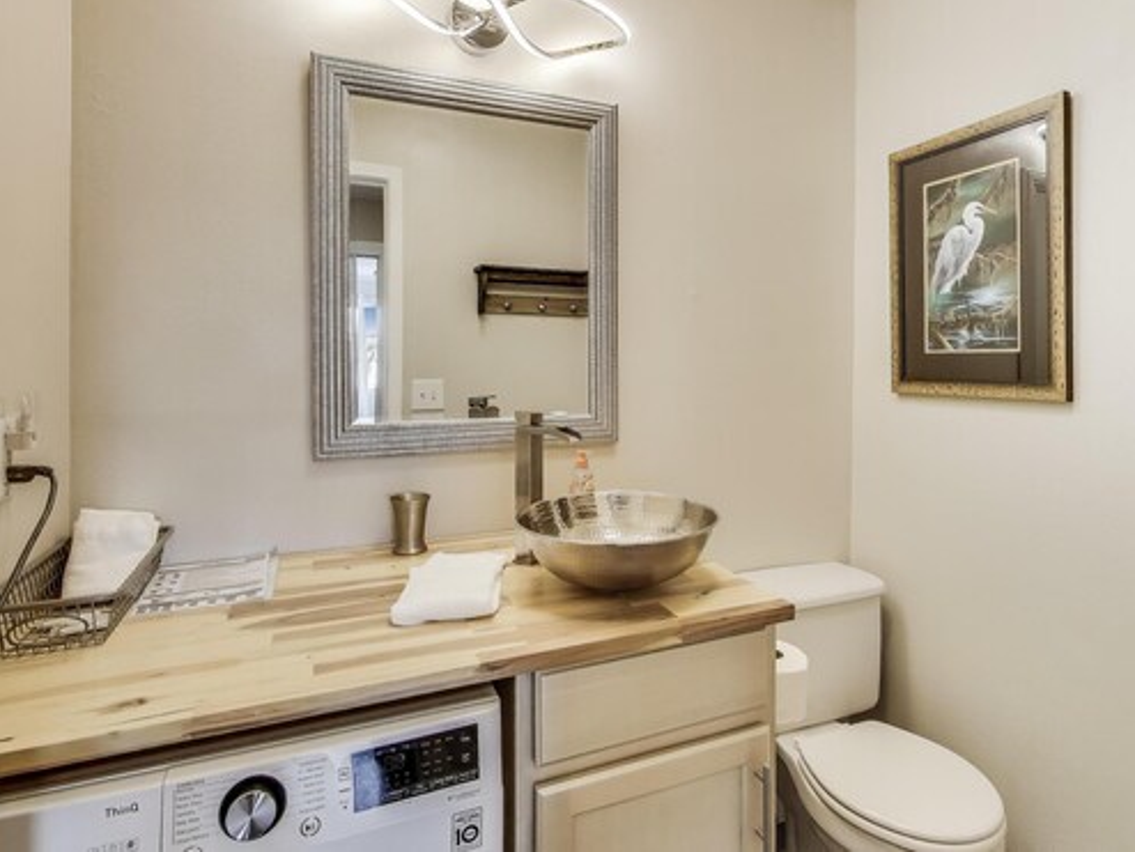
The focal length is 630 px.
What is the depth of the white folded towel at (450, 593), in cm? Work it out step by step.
Endpoints: (389, 608), (501, 597)
Actual size ≈ 19.1 cm
Apparent size = √((501 − 389)² + (608 − 597)²) = 113 px
Depth = focal length × actual size / apparent size = 630 × 19.1 / 113 = 106.5 cm
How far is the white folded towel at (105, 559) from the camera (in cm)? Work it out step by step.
Endpoints: (70, 542), (156, 542)
Actual size ≈ 15.4 cm
Apparent size = 156 − 70 = 86 px
Depth = focal length × actual size / apparent size = 630 × 15.4 / 86 = 112.8 cm
